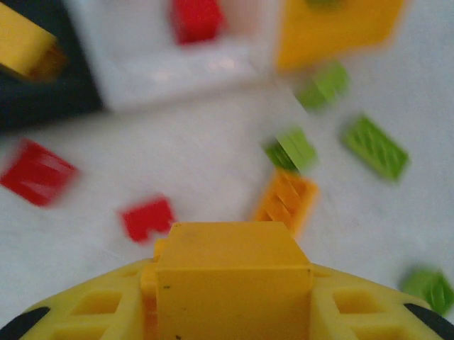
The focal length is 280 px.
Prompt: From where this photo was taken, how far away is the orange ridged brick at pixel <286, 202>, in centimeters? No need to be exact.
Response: 20

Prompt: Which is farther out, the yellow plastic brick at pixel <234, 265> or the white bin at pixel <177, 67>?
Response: white bin

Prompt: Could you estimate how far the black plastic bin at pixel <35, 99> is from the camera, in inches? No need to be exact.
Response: 6

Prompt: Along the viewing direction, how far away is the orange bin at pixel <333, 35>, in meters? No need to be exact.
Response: 0.22

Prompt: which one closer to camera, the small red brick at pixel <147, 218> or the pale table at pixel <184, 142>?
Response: small red brick

